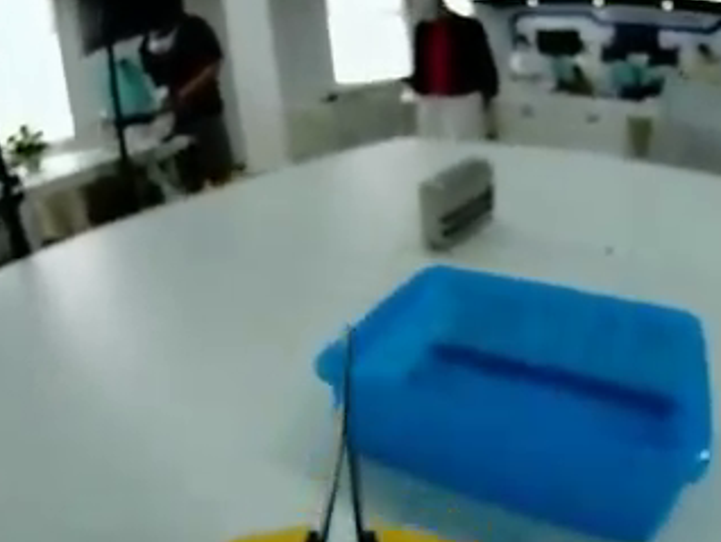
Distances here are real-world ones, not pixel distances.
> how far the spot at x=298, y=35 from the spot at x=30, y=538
The distance of the spot at x=298, y=35 from the spot at x=30, y=538 is about 4481 mm.
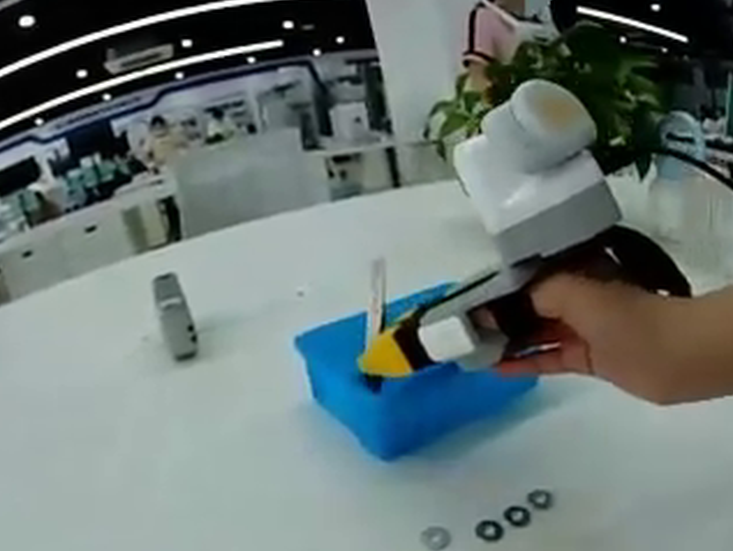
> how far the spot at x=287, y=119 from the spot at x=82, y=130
The distance of the spot at x=287, y=119 from the spot at x=82, y=130 is about 2779 mm.
